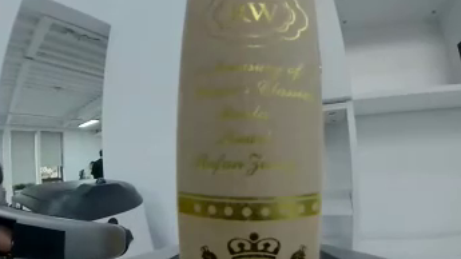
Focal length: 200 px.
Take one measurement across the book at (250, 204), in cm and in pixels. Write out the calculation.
True size ≈ 4.9 cm
Edge pixels: (177, 204), (321, 204)
Size in pixels = 321 - 177 = 144 px
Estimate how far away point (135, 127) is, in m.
1.099
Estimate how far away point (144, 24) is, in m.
1.146
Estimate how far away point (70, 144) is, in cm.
386.4
